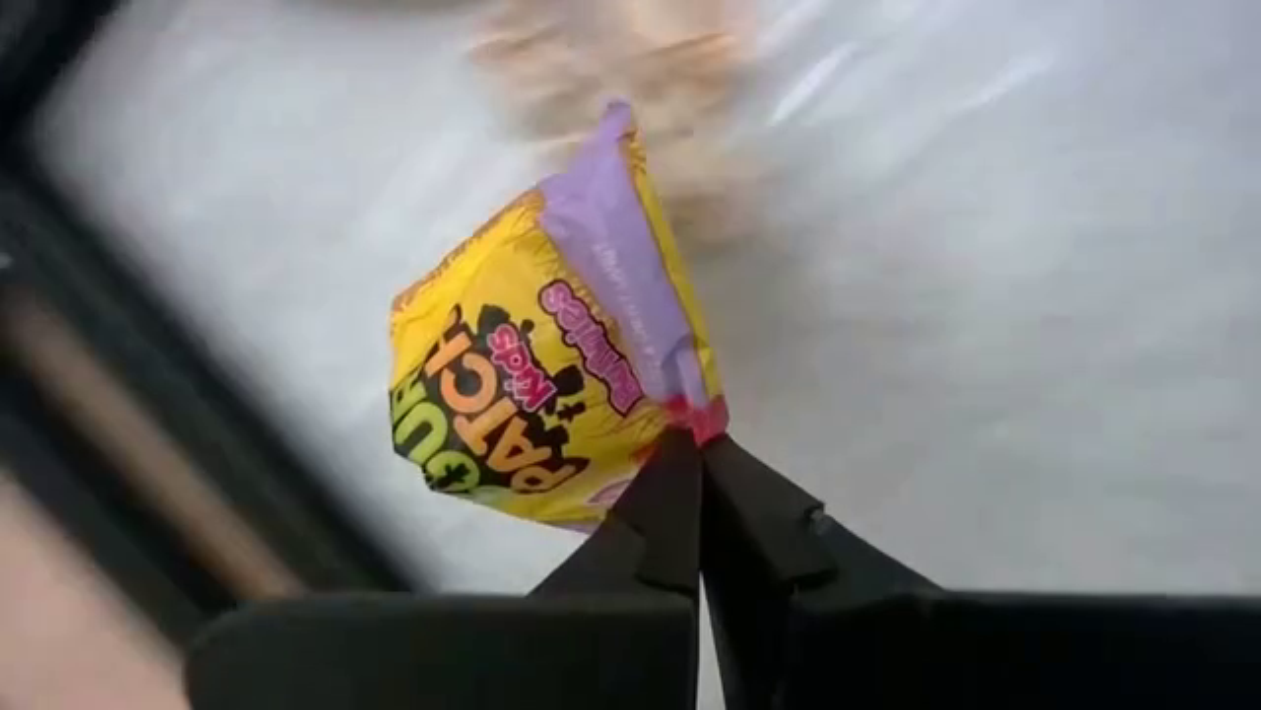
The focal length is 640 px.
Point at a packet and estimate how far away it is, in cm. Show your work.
Pixel: (554, 355)
Edges: (428, 482), (679, 257)
Apparent size = √((679 - 428)² + (482 - 257)²) = 337 px
True size ≈ 5.7 cm
Distance from the camera = focal length · true size / apparent size = 640 · 5.7 / 337 = 10.8 cm
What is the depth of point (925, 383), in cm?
15.7
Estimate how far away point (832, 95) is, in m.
0.145
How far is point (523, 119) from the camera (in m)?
0.154
